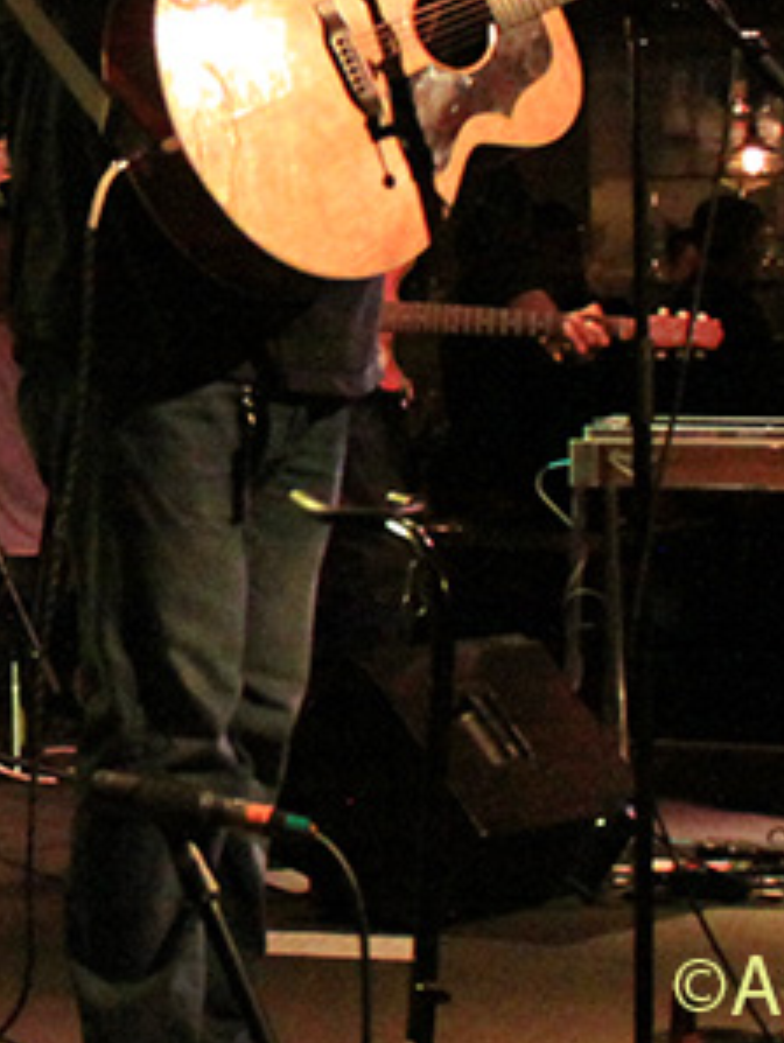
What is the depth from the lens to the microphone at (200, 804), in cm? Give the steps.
Edges: (82, 786), (310, 820)
Real span across the view ≈ 21.3 cm
Apparent span = √((310 − 82)² + (820 − 786)²) = 231 px
Focal length ≈ 2310 px
Depth = focal length × real span / apparent span = 2310 × 21.3 / 231 = 213.0 cm
